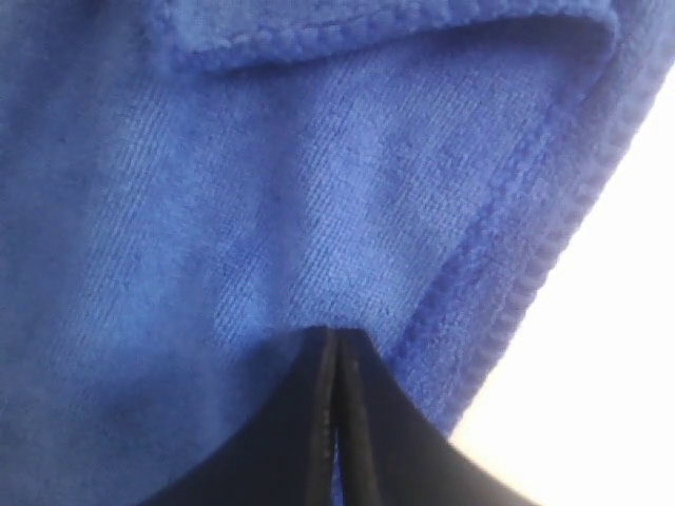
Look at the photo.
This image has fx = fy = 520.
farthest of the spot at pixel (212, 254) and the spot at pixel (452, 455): spot at pixel (212, 254)
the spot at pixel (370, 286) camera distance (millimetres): 114
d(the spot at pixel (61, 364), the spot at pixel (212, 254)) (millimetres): 42
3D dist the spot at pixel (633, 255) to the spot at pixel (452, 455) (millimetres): 75
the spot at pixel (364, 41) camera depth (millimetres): 103
